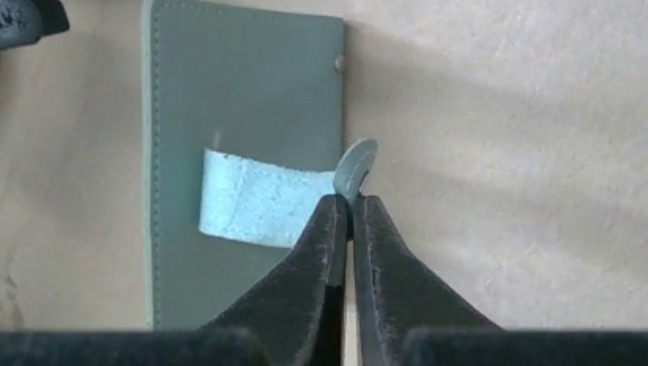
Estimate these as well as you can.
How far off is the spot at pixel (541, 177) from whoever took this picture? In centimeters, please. Depth: 20.4 cm.
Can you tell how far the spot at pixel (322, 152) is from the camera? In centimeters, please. Approximately 23.2 cm.
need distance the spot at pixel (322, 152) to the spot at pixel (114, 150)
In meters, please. Close to 0.128 m.
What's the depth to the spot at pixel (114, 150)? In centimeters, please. It's about 31.8 cm away.
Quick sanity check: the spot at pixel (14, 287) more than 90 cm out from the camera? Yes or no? no
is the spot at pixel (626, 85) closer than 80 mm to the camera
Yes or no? no
